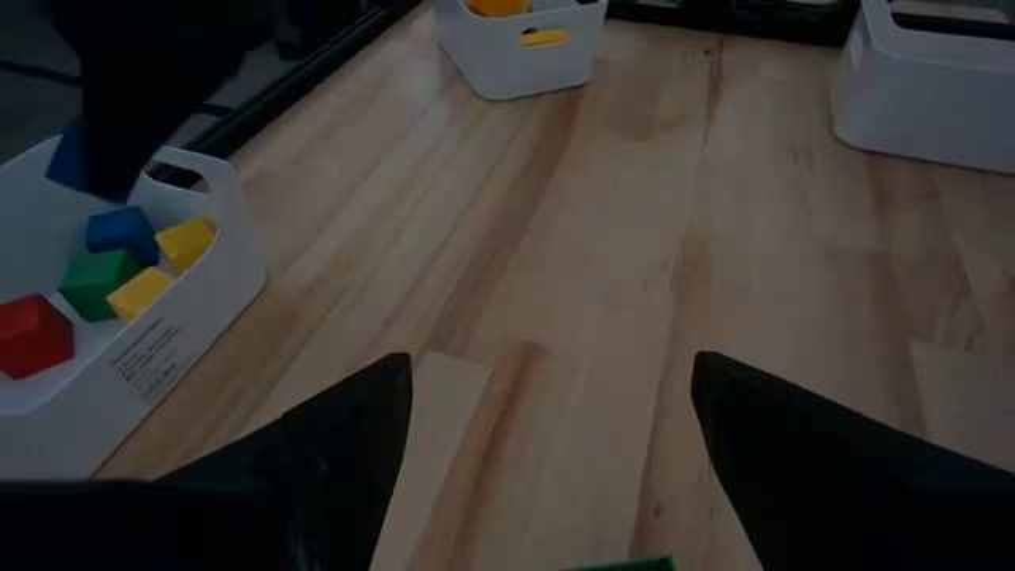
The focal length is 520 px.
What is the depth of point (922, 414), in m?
0.276
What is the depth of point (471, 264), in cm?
35.3
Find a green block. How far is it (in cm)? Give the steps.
Location: (100, 272)
Edges: (79, 314), (113, 251)
Apparent size = √((113 - 79)² + (314 - 251)²) = 72 px
True size ≈ 4.1 cm
Depth = focal length · true size / apparent size = 520 · 4.1 / 72 = 29.6 cm
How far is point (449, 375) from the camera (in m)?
0.294
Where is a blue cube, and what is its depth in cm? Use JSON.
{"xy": [121, 230], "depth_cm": 31.9}
